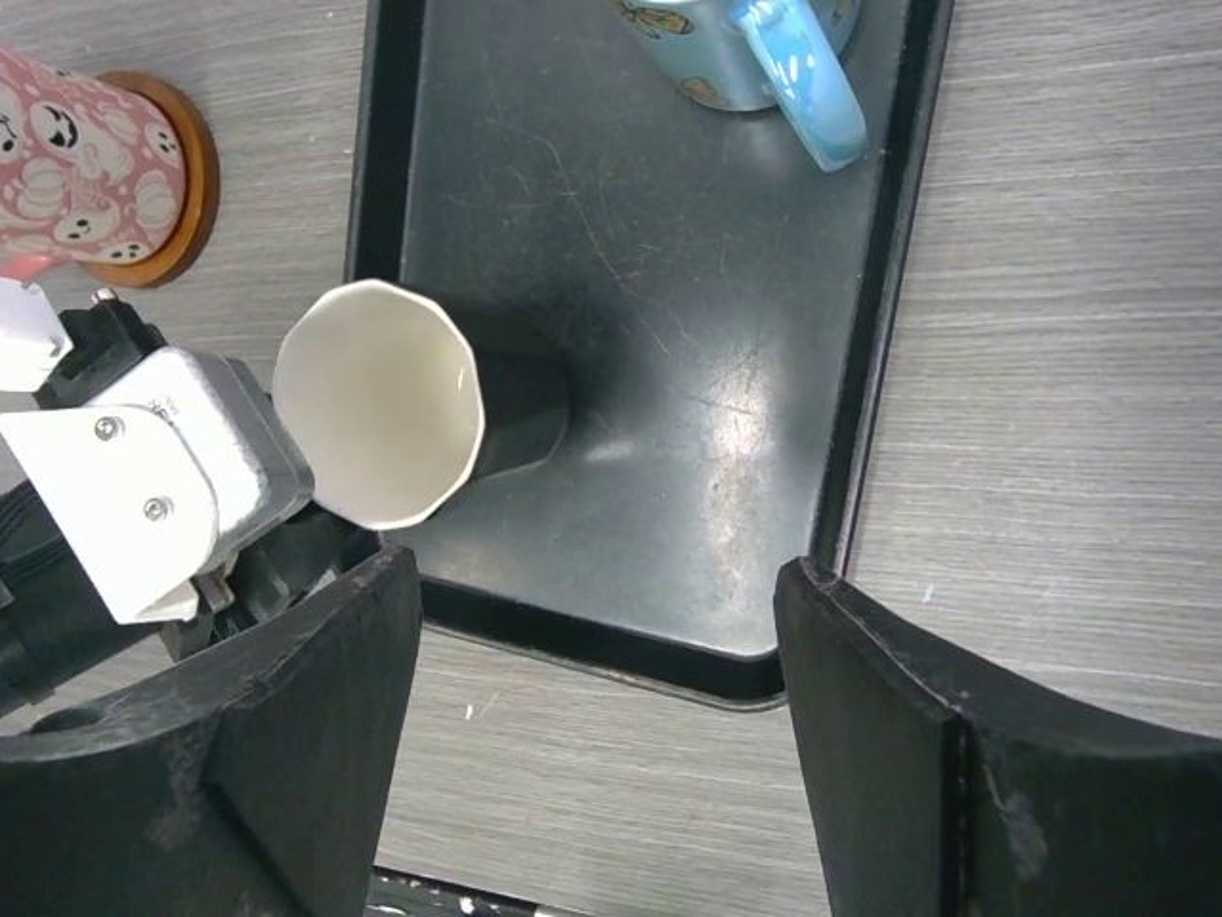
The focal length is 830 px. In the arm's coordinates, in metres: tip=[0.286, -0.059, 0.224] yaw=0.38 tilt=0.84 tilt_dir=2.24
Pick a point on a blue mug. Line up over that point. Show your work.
Blue mug: at (772, 67)
Where the gripper would land: (754, 472)
Error right in the picture ≈ 0.018 m
Error up in the picture ≈ 0.125 m
Picture right, in the arm's axes = (cos(yaw), sin(yaw)) = (cos(0.38), sin(0.38)) = (0.929, 0.371)
Picture up, in the arm's axes = (-sin(yaw), cos(yaw)) = (-0.371, 0.929)
Move = error right × picture right + error up × picture up = 0.018 × (0.929, 0.371) + 0.125 × (-0.371, 0.929) = (-0.030, 0.123) m
Goal = tip + move = (0.286, -0.059) + (-0.030, 0.123) = (0.256, 0.064) m
Distance to move = √((-0.030)² + 0.123²) = 0.127 m
Lined up before the move (within 0.02 m)? 0.127 ≥ 0.02, so no
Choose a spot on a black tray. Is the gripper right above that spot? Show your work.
Black tray: at (613, 211)
Where the gripper would land: (754, 472)
Error right in the picture ≈ -0.062 m
Error up in the picture ≈ 0.113 m
Picture right, in the arm's axes = (cos(yaw), sin(yaw)) = (cos(0.38), sin(0.38)) = (0.929, 0.371)
Picture up, in the arm's axes = (-sin(yaw), cos(yaw)) = (-0.371, 0.929)
Move = error right × picture right + error up × picture up = -0.062 × (0.929, 0.371) + 0.113 × (-0.371, 0.929) = (-0.100, 0.082) m
Goal = tip + move = (0.286, -0.059) + (-0.100, 0.082) = (0.186, 0.023) m
Distance to move = √((-0.100)² + 0.082²) = 0.129 m
Lined up (within 0.02 m)? 0.129 ≥ 0.02, so no
